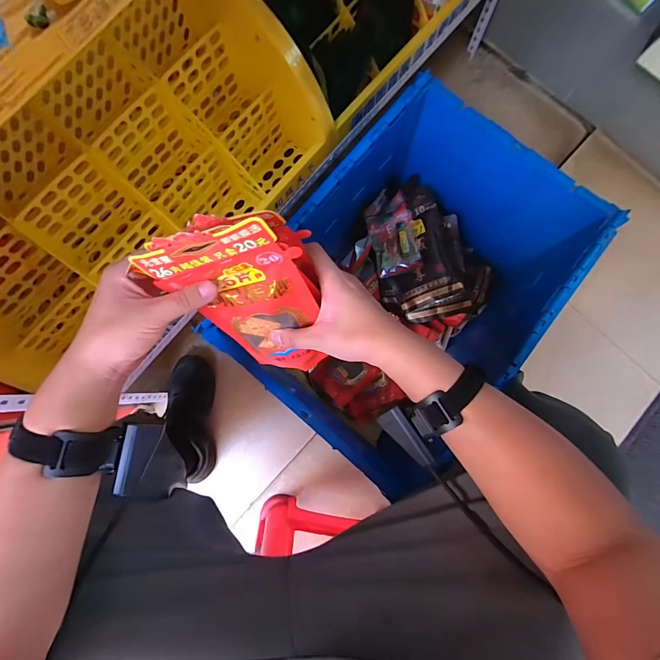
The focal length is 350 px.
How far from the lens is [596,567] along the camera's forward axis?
27.8cm

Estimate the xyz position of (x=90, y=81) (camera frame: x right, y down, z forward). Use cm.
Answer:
(-38.4, -39.9, 56.6)

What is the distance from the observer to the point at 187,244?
10.53 inches

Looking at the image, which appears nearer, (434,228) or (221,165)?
(221,165)

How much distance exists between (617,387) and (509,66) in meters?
0.972

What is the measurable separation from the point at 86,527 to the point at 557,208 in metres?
0.803

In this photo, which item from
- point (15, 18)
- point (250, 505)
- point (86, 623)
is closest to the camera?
point (15, 18)

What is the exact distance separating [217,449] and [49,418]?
2.039ft

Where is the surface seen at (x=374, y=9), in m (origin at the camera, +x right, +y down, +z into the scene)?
(0.078, -0.565, 0.623)

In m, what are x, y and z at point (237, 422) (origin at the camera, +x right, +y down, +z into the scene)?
(-0.229, 0.229, 0.875)

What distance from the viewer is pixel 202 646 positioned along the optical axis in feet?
1.089

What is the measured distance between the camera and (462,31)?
3.272ft

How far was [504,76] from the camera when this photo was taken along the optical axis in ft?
3.410

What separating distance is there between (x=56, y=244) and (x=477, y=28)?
1143mm

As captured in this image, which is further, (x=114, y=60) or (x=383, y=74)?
(x=383, y=74)

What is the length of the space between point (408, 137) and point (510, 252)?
12.94 inches

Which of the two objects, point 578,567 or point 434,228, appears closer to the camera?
point 578,567

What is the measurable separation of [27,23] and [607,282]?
1.301 metres

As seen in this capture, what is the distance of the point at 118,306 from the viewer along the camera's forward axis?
0.303 meters

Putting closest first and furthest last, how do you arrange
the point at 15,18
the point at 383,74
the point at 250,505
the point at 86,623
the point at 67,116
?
the point at 15,18 → the point at 86,623 → the point at 67,116 → the point at 383,74 → the point at 250,505

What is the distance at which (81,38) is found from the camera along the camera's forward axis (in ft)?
0.800

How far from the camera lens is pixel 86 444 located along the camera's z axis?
11.75 inches

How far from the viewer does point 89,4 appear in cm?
23.6
